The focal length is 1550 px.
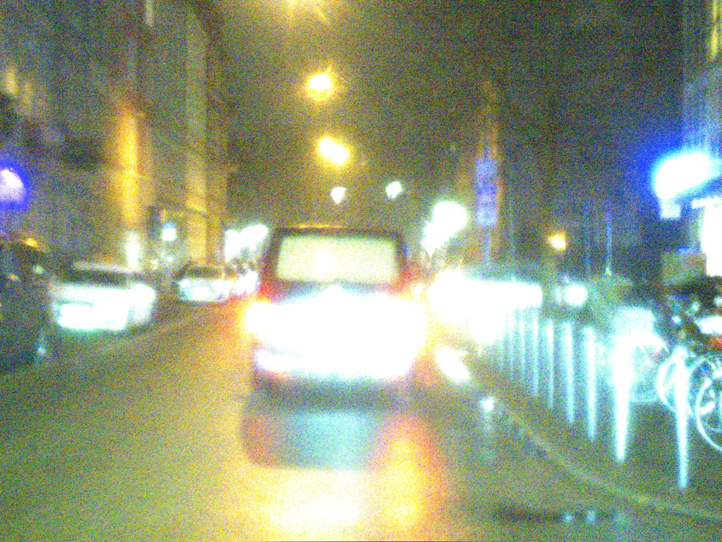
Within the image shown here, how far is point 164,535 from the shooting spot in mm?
8777

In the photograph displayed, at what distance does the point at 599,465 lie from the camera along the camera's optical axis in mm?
11883

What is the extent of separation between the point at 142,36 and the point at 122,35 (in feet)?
15.3

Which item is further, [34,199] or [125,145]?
[125,145]

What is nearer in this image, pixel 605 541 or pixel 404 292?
pixel 605 541

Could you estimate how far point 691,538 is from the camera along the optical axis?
8742mm

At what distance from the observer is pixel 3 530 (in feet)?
29.3

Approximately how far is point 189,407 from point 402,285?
2.60m

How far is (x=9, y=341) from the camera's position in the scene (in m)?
19.8

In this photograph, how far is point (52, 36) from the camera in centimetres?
4602

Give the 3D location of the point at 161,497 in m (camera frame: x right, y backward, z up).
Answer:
(-1.28, -9.98, -1.45)

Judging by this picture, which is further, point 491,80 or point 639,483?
point 491,80

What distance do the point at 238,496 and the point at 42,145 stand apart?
118 ft

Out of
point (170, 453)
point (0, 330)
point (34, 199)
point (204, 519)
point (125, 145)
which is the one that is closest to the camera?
point (204, 519)

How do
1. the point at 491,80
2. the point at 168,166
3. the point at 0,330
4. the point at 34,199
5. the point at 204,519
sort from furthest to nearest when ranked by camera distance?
1. the point at 168,166
2. the point at 34,199
3. the point at 491,80
4. the point at 0,330
5. the point at 204,519

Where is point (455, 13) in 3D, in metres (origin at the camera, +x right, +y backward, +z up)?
(1.76, -28.96, 4.79)

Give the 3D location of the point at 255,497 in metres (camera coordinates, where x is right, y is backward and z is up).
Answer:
(-0.69, -10.13, -1.47)

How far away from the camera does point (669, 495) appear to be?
10.2 meters

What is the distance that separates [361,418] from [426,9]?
58.3 ft

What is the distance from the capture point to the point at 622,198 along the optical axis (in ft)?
186

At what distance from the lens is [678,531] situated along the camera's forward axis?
9015mm

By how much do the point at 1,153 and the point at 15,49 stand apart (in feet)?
16.7

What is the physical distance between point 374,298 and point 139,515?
723cm
